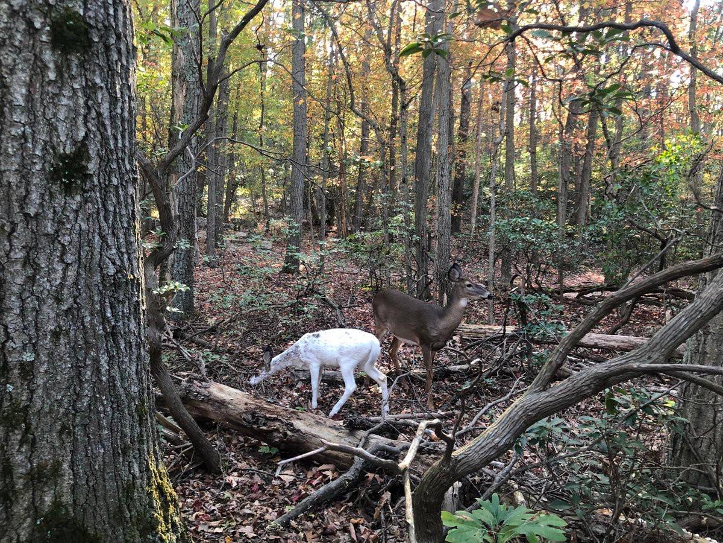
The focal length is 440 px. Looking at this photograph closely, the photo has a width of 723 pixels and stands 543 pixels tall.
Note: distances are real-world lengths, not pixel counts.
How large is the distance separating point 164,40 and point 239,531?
12.7 ft

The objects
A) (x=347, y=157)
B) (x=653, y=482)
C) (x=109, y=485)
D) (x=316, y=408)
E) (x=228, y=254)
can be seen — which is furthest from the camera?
(x=228, y=254)

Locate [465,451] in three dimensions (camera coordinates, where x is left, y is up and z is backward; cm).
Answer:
(-60, -103, -251)

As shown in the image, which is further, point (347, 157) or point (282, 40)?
point (282, 40)

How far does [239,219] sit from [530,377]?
77.4 feet

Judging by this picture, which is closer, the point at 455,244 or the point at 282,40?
the point at 282,40

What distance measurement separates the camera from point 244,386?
587 centimetres

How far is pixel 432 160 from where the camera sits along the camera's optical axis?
23.8m

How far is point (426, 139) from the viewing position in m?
10.4

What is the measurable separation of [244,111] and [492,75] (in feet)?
65.6

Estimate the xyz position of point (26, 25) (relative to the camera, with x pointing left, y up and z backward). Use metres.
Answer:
(1.27, 0.93, -1.66)

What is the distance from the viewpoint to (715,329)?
325cm

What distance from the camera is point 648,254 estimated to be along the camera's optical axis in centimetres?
896

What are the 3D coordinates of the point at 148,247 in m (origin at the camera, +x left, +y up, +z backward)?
(1.59, 0.18, -3.26)

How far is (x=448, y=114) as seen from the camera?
9148 mm

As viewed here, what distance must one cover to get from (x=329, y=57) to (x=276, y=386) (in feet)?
47.8

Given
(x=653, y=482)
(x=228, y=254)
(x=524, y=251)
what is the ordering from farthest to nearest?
(x=228, y=254) → (x=524, y=251) → (x=653, y=482)

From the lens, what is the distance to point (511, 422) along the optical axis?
2480 mm

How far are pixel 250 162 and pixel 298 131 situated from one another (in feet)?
24.9

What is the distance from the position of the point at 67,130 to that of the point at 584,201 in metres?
19.0

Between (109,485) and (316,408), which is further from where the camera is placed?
(316,408)

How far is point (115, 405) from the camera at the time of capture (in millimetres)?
2035

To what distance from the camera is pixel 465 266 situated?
15688mm
